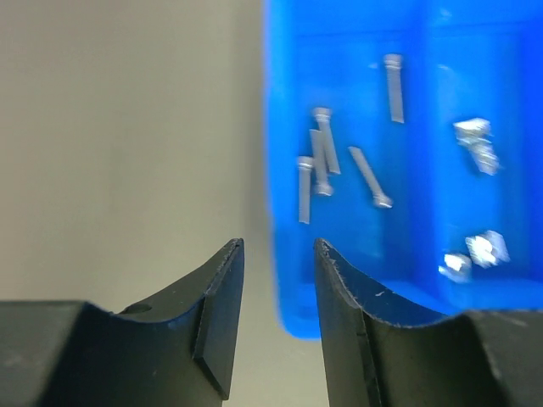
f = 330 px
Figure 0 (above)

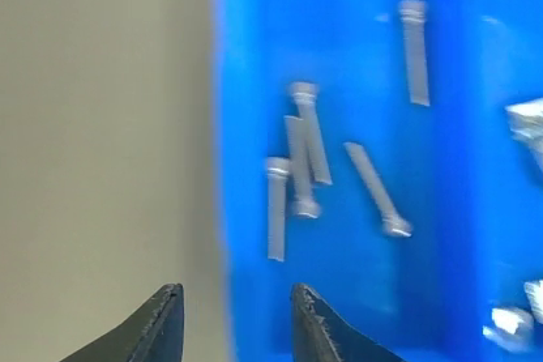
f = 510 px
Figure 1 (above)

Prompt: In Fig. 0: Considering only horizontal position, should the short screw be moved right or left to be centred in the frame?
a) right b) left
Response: b

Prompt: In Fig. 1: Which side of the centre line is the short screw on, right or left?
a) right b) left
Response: a

